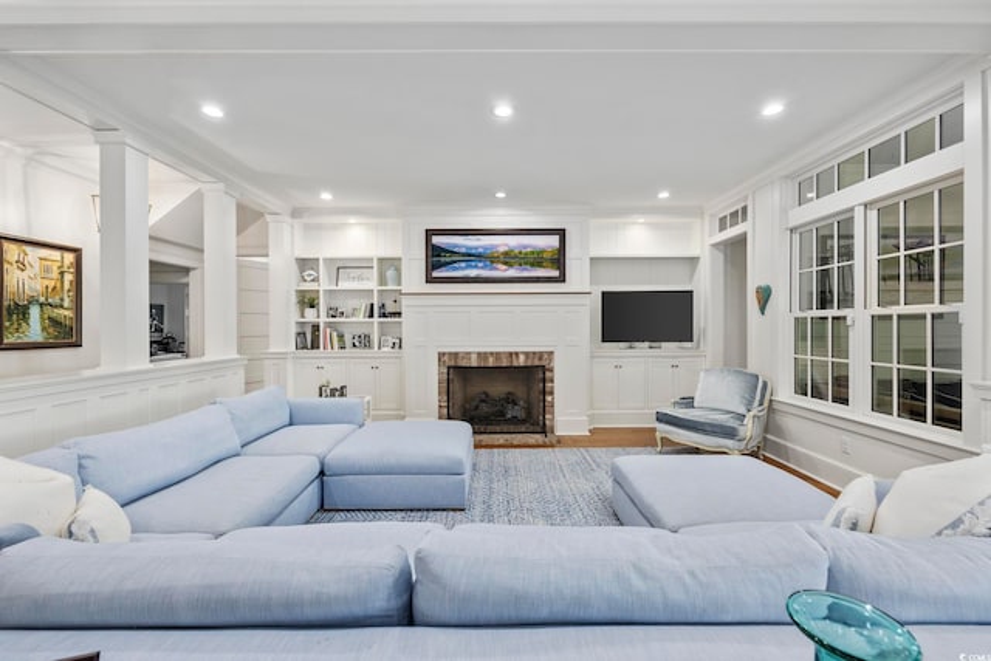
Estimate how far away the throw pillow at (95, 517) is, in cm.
154.3
